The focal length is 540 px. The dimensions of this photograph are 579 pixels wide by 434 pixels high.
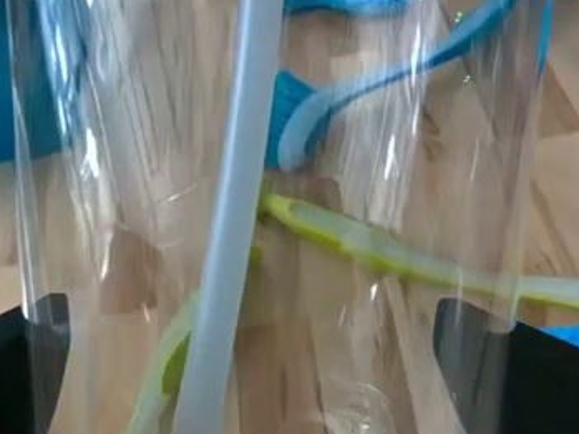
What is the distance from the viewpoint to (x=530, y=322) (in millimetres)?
283

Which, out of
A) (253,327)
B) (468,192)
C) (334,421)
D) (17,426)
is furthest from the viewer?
(468,192)

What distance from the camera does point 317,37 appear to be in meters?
0.412

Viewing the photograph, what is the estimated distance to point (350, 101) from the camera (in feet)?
1.186

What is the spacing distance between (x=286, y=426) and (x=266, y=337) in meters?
0.048

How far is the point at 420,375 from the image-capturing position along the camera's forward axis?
27.6cm

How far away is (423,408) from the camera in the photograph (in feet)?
0.878

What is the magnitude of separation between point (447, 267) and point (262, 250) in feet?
0.334

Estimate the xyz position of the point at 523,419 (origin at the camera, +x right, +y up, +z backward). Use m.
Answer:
(0.035, -0.031, -0.086)

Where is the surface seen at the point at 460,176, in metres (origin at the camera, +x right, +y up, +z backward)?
(0.099, 0.024, -0.335)

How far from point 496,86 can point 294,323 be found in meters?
0.203

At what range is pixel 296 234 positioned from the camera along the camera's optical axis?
323 mm

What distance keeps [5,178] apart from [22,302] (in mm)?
107

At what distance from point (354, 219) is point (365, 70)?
12.0 centimetres

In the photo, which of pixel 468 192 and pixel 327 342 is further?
pixel 468 192

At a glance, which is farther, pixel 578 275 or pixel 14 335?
pixel 578 275

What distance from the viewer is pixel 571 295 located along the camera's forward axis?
0.272m

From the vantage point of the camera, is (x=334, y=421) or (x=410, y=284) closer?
(x=334, y=421)

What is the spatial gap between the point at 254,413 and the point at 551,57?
11.65 inches

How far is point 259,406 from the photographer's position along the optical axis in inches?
10.76

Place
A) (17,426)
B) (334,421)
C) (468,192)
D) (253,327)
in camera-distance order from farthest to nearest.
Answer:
(468,192) > (253,327) > (334,421) > (17,426)

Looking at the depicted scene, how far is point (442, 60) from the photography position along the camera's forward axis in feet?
1.250

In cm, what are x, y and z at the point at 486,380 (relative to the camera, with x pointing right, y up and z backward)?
(3.2, -2.7, -9.4)
